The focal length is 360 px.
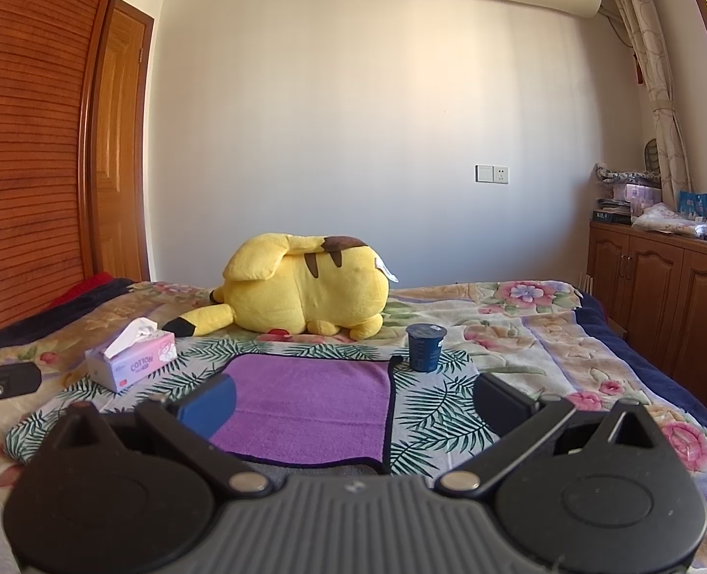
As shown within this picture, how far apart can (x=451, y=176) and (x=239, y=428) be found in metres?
1.579

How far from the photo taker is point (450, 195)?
1.694 metres

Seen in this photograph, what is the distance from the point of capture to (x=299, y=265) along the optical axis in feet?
2.648

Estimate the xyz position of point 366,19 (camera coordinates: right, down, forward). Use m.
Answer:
(0.064, -1.386, 1.489)

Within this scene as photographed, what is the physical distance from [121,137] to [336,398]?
1913 millimetres

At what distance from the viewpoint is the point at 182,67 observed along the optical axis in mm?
1642

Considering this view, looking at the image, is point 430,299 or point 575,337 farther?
point 430,299

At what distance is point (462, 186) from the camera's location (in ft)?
5.496

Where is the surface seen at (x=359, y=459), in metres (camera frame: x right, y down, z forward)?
(0.005, 0.173, 0.332)

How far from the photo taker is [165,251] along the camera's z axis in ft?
6.358

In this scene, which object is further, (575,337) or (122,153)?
(122,153)

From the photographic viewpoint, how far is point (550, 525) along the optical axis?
0.040m

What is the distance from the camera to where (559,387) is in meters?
0.528

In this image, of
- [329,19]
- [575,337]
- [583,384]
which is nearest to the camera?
[583,384]

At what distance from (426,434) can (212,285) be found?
1.797m

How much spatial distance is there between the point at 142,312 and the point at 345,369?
610 millimetres

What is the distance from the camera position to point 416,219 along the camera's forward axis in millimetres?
1743

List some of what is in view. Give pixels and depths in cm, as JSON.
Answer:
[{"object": "leaf-print cloth", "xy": [442, 410], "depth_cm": 46.4}]
